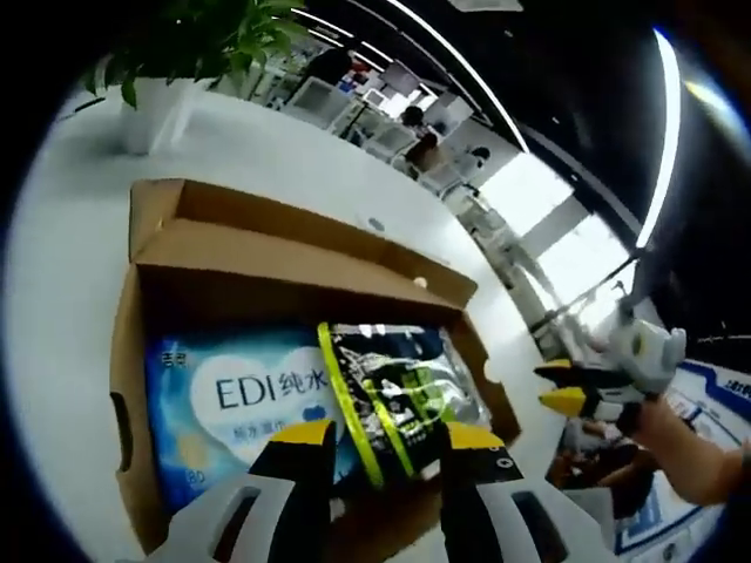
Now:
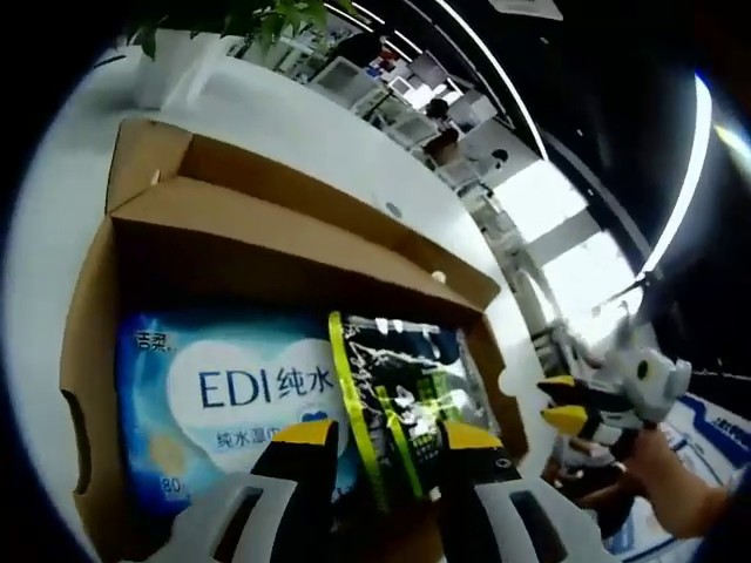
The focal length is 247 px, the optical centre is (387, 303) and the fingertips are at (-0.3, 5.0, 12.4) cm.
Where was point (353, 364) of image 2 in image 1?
[342, 364]
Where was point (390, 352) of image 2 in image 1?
[374, 354]
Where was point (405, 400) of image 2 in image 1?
[391, 391]
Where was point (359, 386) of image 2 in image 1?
[348, 382]
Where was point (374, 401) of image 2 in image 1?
[363, 394]
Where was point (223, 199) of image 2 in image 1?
[219, 236]
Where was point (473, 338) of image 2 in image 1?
[456, 334]
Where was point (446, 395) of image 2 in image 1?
[431, 385]
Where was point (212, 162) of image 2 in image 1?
[205, 203]
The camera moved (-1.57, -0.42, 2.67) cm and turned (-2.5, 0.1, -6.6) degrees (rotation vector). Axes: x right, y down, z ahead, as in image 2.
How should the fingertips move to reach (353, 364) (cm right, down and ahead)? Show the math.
Match in image 1: (342, 364)
Lens distortion: too large to triangulate
Estimated depth ≈ 13.5 cm
Right of the camera = (x - centre x) · depth / focal length = (353 - 387) · 13.5 / 247 = -1.9 cm
Down from the camera = (y - centre y) · depth / focal length = (364 - 303) · 13.5 / 247 = 3.3 cm
Offset = (right, down, depth) - fingertips = (-1.9, 3.3, 13.5) - (-0.3, 5.0, 12.4) = (-1.6, -1.7, 1.1) cm
Would closing now pinch that exact spot? maybe
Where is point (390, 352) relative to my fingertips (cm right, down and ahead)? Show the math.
Match in image 1: (374, 354)
Lens distortion: small
Corrected for the turn = (374, 354) rotated by (2.5, -0.1, 6.6) degrees = (369, 341)
Disparity in x = 369 - 390 = -21 px
Pixels from centre = 369 - 387 = -18 px
Depth = (focal length · move right - pixels from centre · move ahead) / disparity = (247 · (-1.57) - (-18) · 2.67) / (-21) = (-387.79 - (-48.06)) / (-21) = -339.73 / (-21) = 16.2 cm
Right of the camera = (x - centre x) · depth / focal length = (390 - 387) · 16.2 / 247 = 0.2 cm
Down from the camera = (y - centre y) · depth / focal length = (352 - 303) · 16.2 / 247 = 3.2 cm
Offset = (right, down, depth) - fingertips = (0.2, 3.2, 16.2) - (-0.3, 5.0, 12.4) = (0.5, -1.8, 3.8) cm
Would closing now pinch that exact spot? no
